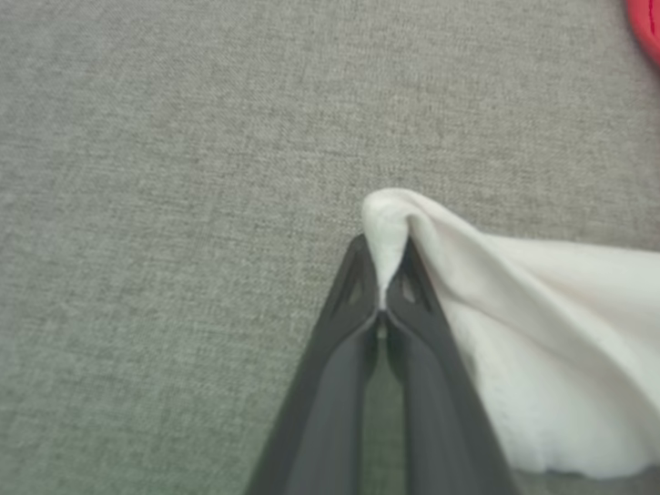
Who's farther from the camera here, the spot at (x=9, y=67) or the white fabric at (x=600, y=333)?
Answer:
The spot at (x=9, y=67), it's more distant.
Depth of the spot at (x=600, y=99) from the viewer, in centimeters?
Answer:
About 12.6 centimeters.
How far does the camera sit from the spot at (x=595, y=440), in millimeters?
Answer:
About 86 millimeters from the camera.
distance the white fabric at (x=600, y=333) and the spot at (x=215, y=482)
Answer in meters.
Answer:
About 0.081 meters.
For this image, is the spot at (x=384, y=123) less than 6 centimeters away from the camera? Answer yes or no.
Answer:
no
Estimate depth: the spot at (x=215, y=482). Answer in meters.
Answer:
0.088 meters from the camera.
